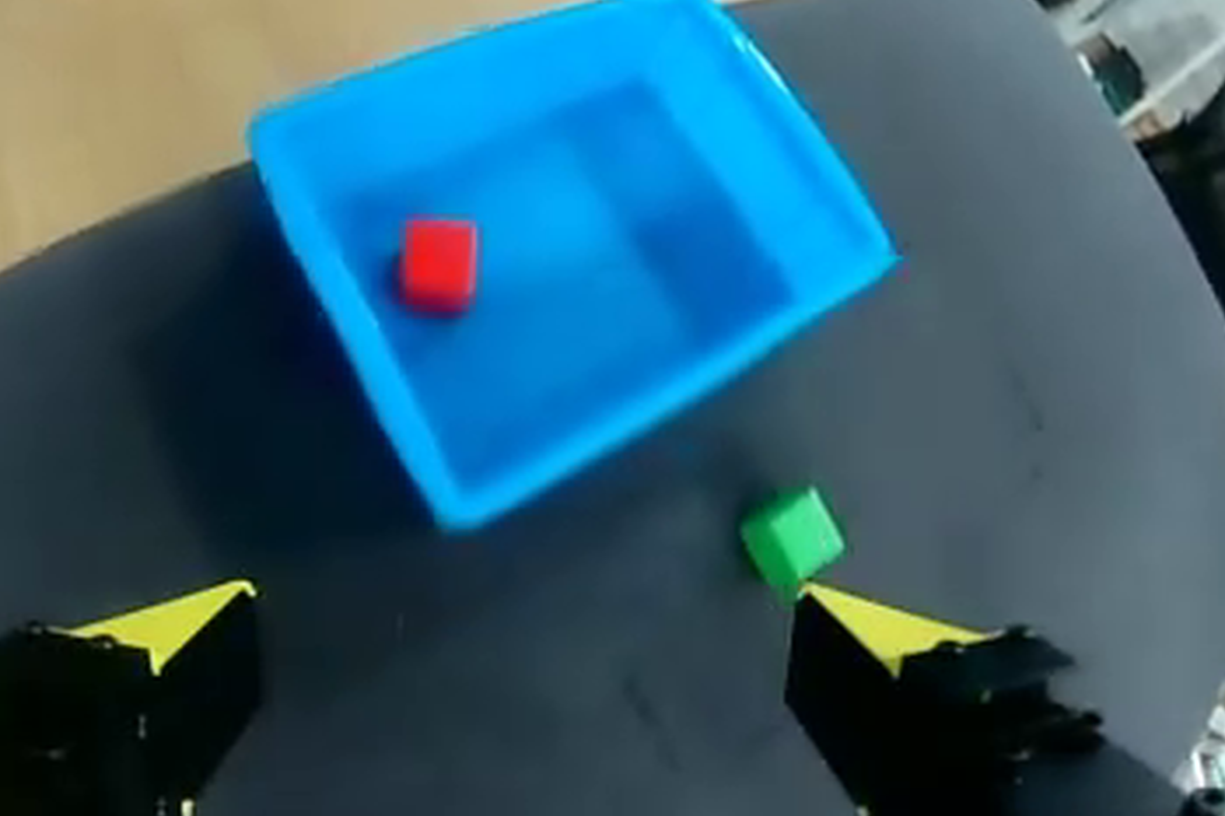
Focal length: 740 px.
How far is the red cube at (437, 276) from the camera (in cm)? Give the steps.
True size ≈ 3.8 cm
Endpoints: (437, 218), (437, 313)
Size in the image = 313 - 218 = 95 px
Depth = focal length × true size / size in the image = 740 × 3.8 / 95 = 29.6 cm
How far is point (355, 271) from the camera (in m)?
0.311
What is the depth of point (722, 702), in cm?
28.6
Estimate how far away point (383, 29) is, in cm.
123.7
